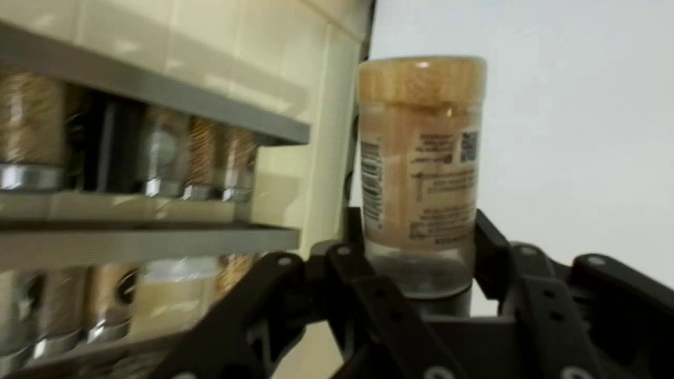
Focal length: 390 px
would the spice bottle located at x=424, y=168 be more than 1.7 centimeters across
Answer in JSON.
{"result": true}
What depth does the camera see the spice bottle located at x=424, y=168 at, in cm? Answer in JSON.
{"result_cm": 12.5}
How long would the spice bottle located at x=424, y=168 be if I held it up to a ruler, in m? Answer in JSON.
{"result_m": 0.081}
